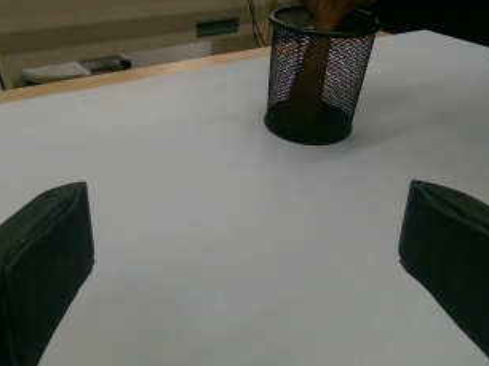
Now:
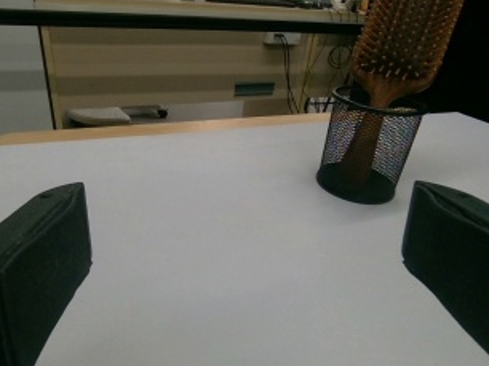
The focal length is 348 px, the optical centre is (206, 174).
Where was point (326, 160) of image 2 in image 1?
[275, 99]
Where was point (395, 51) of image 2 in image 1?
out of view
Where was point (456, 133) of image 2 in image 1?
[422, 53]
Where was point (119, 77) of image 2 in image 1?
[66, 28]
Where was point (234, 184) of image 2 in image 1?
[170, 138]
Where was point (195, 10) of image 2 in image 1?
out of view
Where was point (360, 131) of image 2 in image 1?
[306, 61]
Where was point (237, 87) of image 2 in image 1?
[199, 26]
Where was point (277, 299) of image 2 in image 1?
[206, 273]
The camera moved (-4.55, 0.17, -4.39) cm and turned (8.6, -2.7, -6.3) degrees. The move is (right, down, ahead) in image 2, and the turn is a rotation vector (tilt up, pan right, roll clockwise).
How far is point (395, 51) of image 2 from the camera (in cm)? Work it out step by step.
In image 1: out of view, so can't triangulate
Estimated depth: about 33.7 cm
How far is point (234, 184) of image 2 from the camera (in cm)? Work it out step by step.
In image 1: (170, 138)
Lens distortion: small
Corrected for the turn = (170, 138) rotated by (-8.6, 2.7, 6.3) degrees = (188, 188)
Shift in x = 188 - 234 = -46 px
Pixels from centre = 188 - 206 = -18 px
Depth = (focal length * move right - pixels from centre * move ahead) / shift = (348 * (-4.55) - (-18) * (-4.39)) / (-46) = (-1583.4 - 79.02) / (-46) = -1662.42 / (-46) = 36.1 cm
